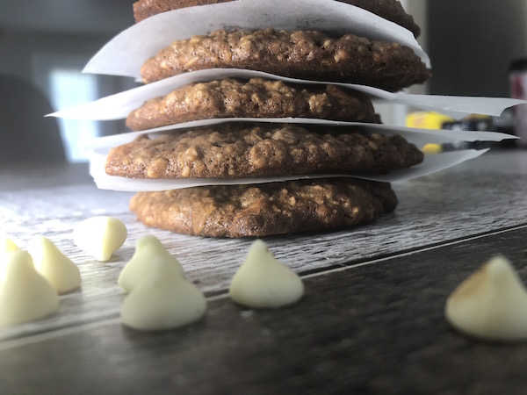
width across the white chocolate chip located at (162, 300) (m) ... 0.012
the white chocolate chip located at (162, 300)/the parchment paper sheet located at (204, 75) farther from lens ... parchment paper sheet
